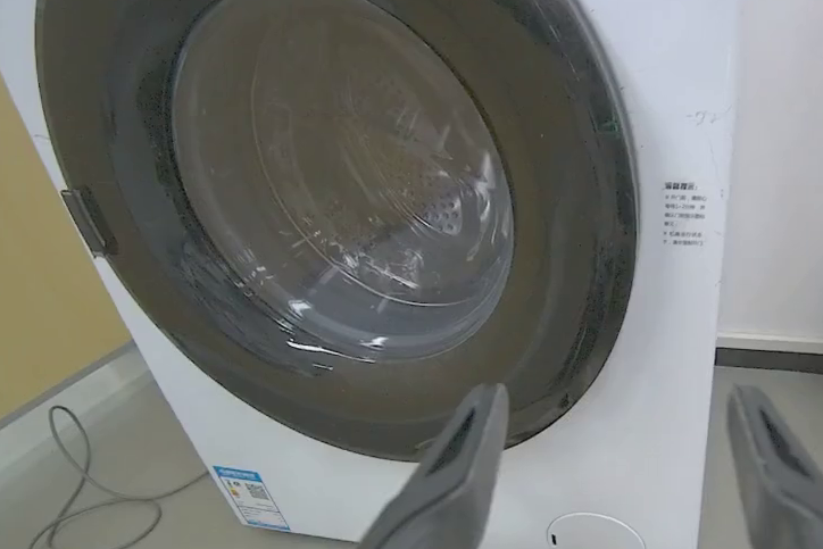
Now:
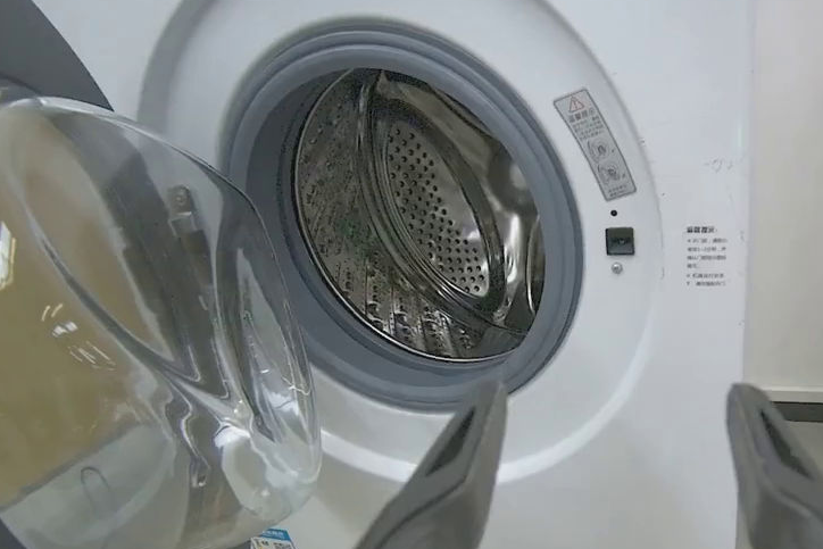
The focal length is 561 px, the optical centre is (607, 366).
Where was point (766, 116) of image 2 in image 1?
[758, 51]
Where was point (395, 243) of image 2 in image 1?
[363, 175]
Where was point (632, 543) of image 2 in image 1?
[602, 494]
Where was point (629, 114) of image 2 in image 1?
[607, 57]
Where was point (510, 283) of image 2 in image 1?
[484, 221]
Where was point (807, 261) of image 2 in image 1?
[791, 209]
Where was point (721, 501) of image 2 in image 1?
[690, 457]
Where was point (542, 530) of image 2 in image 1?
[514, 479]
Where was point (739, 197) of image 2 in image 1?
[721, 153]
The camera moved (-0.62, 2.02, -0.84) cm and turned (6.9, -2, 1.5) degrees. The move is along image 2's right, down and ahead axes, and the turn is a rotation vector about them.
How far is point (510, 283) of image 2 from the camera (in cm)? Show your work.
In image 1: (484, 221)
Lens distortion: small
Without the rotation = (484, 221) rotated by (-6.9, 2, -1.5) degrees = (504, 295)
Parallax in y = 295 − 283 = 12 px
Pixels from centre = 295 − 366 = -71 px
Depth = (focal length × move down − pixels from centre × move ahead) ÷ parallax = (561 × 2.02 − (-71) × (-0.84)) ÷ 12 = (1133.22 − 59.64) ÷ 12 = 1073.58 ÷ 12 = 89.5 cm
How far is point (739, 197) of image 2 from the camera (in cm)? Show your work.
In image 1: (721, 153)
Lens distortion: small
Without the rotation = (721, 153) rotated by (-6.9, 2, -1.5) degrees = (732, 223)
Parallax in y = 223 − 197 = 26 px
Pixels from centre = 223 − 366 = -143 px
Depth = (focal length × move down − pixels from centre × move ahead) ÷ parallax = (561 × 2.02 − (-143) × (-0.84)) ÷ 26 = (1133.22 − 120.12) ÷ 26 = 1013.1 ÷ 26 = 39.0 cm
